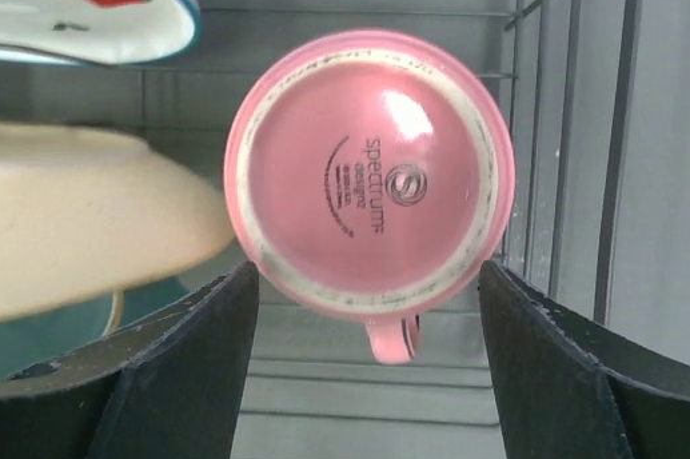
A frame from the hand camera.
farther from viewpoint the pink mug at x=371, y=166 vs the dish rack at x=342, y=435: the dish rack
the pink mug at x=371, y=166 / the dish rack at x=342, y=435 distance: 21.4 cm
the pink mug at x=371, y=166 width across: 8.1 cm
